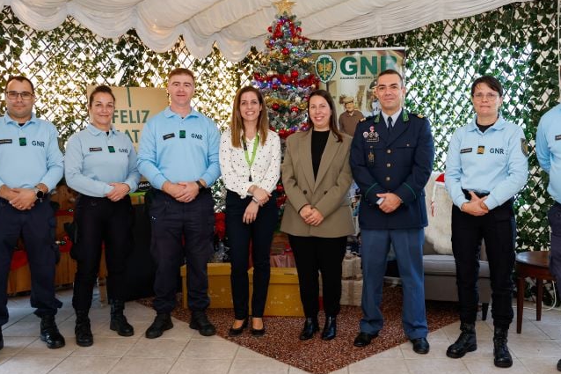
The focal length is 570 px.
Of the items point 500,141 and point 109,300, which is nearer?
point 500,141

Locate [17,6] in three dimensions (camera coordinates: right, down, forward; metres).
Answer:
(-2.23, -1.53, 4.91)

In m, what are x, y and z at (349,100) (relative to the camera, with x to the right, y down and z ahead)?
(0.70, -0.88, 5.77)

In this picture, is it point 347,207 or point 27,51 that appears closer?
point 347,207

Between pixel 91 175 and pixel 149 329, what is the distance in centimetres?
108

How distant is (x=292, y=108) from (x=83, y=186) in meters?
1.95

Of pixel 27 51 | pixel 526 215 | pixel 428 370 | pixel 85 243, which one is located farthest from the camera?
pixel 27 51

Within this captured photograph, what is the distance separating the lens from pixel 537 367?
315cm

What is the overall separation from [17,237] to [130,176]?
79 centimetres

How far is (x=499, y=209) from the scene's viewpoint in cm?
315

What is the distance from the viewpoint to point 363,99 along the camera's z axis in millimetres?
5783

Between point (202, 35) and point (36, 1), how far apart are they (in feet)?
6.22

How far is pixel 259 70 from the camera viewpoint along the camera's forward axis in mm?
5021

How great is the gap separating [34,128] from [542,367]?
11.0 ft

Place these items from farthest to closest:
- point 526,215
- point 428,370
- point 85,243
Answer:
point 526,215 → point 85,243 → point 428,370

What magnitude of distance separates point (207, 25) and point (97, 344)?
3.54m

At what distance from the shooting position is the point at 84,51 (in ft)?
18.6

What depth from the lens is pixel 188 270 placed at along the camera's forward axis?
3856 millimetres

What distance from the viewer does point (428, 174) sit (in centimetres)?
330

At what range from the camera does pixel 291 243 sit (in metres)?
3.60

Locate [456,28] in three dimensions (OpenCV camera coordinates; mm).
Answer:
(1570, -1409, 5010)

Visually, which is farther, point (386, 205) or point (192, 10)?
point (192, 10)

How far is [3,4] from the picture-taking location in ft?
16.0
